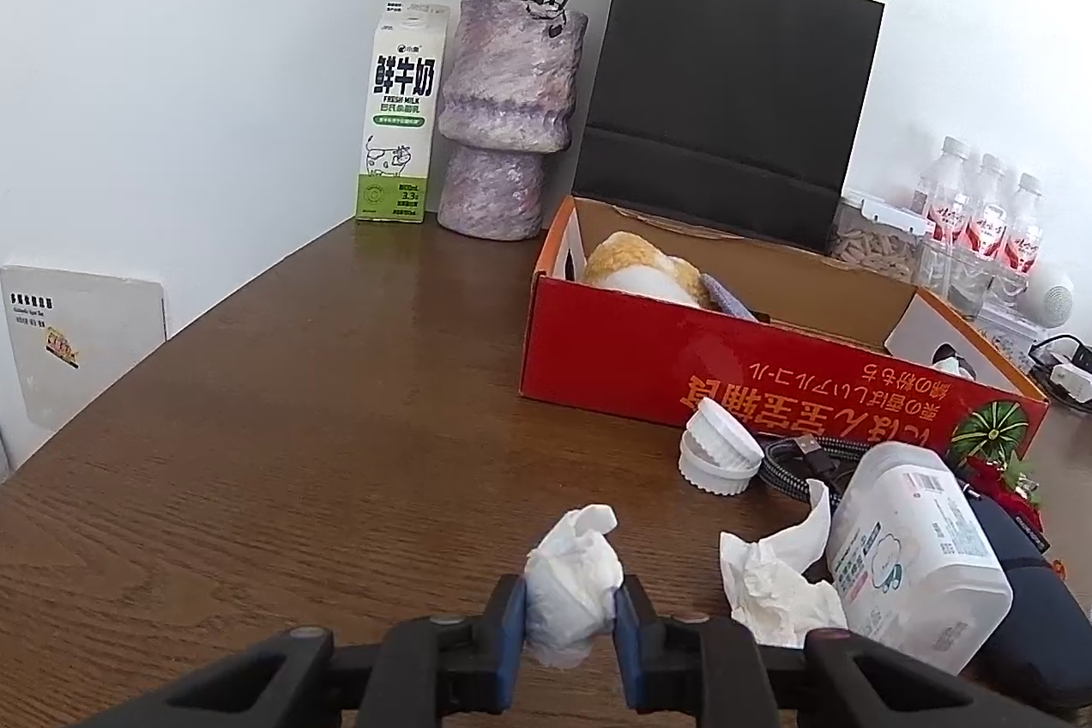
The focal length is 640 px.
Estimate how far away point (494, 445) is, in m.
0.308
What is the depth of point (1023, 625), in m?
0.204
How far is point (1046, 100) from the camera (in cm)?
54.9
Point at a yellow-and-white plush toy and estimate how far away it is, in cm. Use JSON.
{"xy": [625, 262], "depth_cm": 39.9}
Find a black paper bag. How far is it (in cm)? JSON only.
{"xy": [730, 80], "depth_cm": 51.6}
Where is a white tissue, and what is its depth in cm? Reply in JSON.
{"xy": [573, 572], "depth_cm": 13.0}
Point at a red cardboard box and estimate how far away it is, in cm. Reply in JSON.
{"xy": [840, 363], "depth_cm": 31.8}
